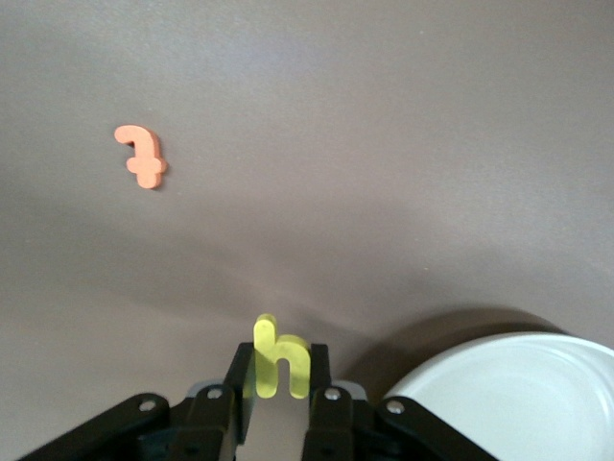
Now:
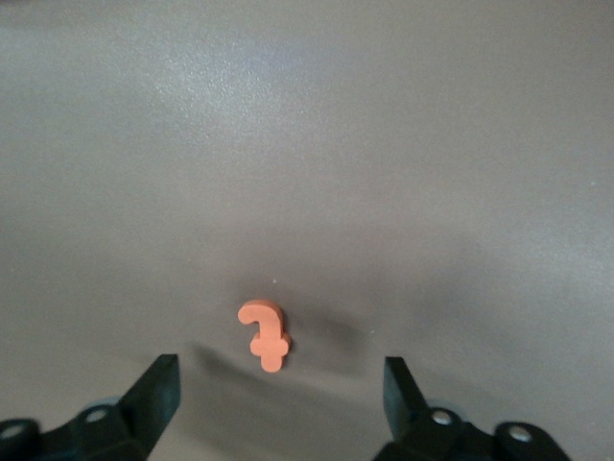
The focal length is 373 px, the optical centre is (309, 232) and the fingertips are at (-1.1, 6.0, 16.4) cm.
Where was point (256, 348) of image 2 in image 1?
[132, 165]
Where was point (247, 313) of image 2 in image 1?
[123, 133]
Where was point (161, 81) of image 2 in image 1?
out of view
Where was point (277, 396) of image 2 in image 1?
[151, 210]
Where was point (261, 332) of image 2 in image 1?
[136, 150]
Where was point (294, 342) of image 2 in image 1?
[169, 166]
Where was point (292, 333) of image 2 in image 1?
[167, 159]
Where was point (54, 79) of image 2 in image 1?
out of view
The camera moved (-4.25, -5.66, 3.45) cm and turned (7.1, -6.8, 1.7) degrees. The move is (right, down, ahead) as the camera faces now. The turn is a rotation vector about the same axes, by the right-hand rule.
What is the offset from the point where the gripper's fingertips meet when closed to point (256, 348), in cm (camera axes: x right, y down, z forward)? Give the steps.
In image 1: (132, 165)
Lens distortion: small
Corrected for the turn = (132, 165) rotated by (-7.1, 6.8, -1.7) degrees = (184, 218)
Shift in y = 218 - 348 = -130 px
Pixels from centre = 218 - 232 = -14 px
Depth = (focal length * move down - pixels from centre * move ahead) / shift = (373 * (-5.66) - (-14) * 3.45) / (-130) = (-2111.18 - (-48.3)) / (-130) = -2062.88 / (-130) = 15.9 cm
Right of the camera = (x - centre x) * depth / focal length = (256 - 309) * 15.9 / 373 = -2.3 cm
Down from the camera = (y - centre y) * depth / focal length = (348 - 232) * 15.9 / 373 = 4.9 cm
Offset = (right, down, depth) - fingertips = (-2.3, 4.9, 15.9) - (-1.1, 6.0, 16.4) = (-1.2, -1.1, -0.5) cm
Between the fingers? maybe
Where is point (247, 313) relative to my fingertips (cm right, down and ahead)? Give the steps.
In image 1: (123, 133)
Lens distortion: small
Corrected for the turn = (123, 133) rotated by (-7.1, 6.8, -1.7) degrees = (177, 189)
Shift in y = 189 - 313 = -124 px
Pixels from centre = 189 - 232 = -43 px
Depth = (focal length * move down - pixels from centre * move ahead) / shift = (373 * (-5.66) - (-43) * 3.45) / (-124) = (-2111.18 - (-148.35)) / (-124) = -1962.83 / (-124) = 15.8 cm
Right of the camera = (x - centre x) * depth / focal length = (247 - 309) * 15.8 / 373 = -2.6 cm
Down from the camera = (y - centre y) * depth / focal length = (313 - 232) * 15.8 / 373 = 3.4 cm
Offset = (right, down, depth) - fingertips = (-2.6, 3.4, 15.8) - (-1.1, 6.0, 16.4) = (-1.5, -2.6, -0.6) cm
Between the fingers? no
